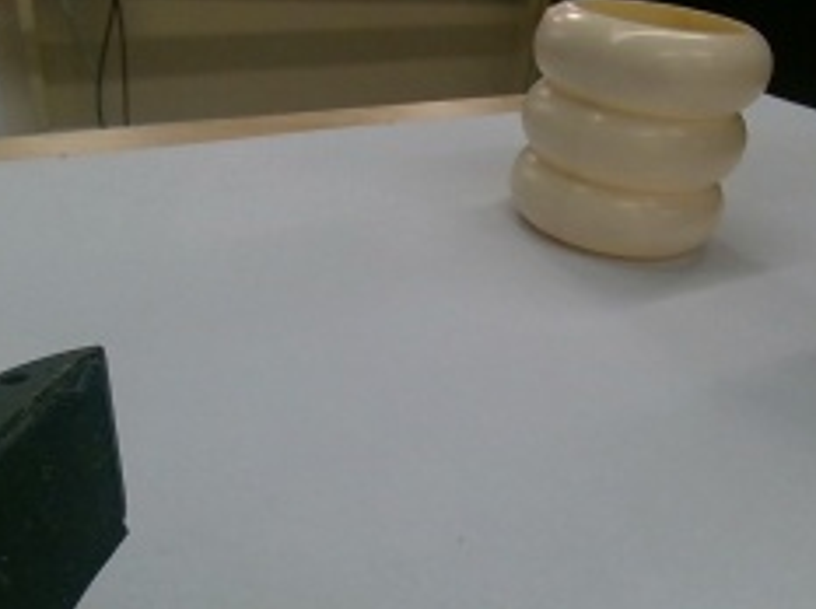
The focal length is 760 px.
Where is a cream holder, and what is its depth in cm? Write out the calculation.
Location: (653, 68)
Edge pixels: (522, 110), (740, 146)
Apparent size = sqrt((740 - 522)^2 + (146 - 110)^2) = 221 px
True size ≈ 9.7 cm
Depth = focal length * true size / apparent size = 760 * 9.7 / 221 = 33.4 cm
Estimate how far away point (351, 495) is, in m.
0.21
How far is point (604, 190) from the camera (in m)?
0.34
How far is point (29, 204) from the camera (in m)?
0.34
